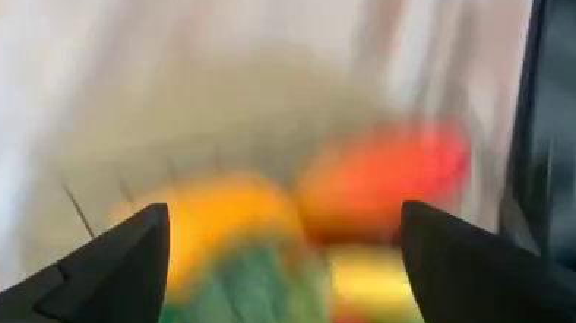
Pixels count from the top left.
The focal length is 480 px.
Is the spot at pixel 297,119 more distant from the camera than 80 cm? Yes or no? no
dist the spot at pixel 506,94 to the spot at pixel 392,193? Tell me briefly. Just about 25.9 cm.
How distant is the spot at pixel 5,41 from the spot at pixel 120,76? Tell me briefly. Estimated: 9.5 cm.
How much farther from the viewer is the spot at pixel 506,94 than the spot at pixel 120,76? Tell me briefly. About 11.1 cm.
Need depth of the spot at pixel 5,41 from the camera. Tell me briefly. Depth: 35.3 cm.
What's the depth of the spot at pixel 392,193 in this frame? Tell me briefly. 29.4 cm.
